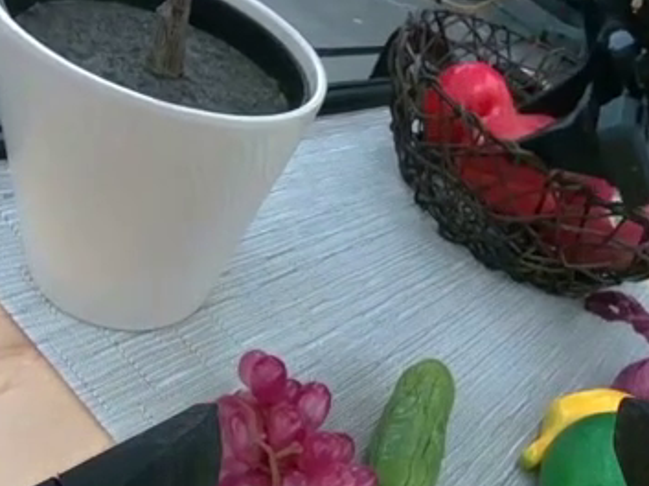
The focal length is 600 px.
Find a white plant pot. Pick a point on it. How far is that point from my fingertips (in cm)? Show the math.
Where the fingertips would meet: at (419, 428), depth ≈ 11.0 cm
White plant pot: at (144, 173), depth ≈ 21.9 cm
Forward = object depth − fingertip depth = 21.9 − 11.0 = 10.9 cm
Right of the fingertips ≈ -9.1 cm
Down from the fingertips ≈ -7.5 cm
Straight-line distance = √(forward² + right² + down²) = √(10.9² + (-9.1)² + (-7.5)²) = 16.1 cm
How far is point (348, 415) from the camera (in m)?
0.322
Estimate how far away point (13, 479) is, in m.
0.232
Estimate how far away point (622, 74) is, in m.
0.355
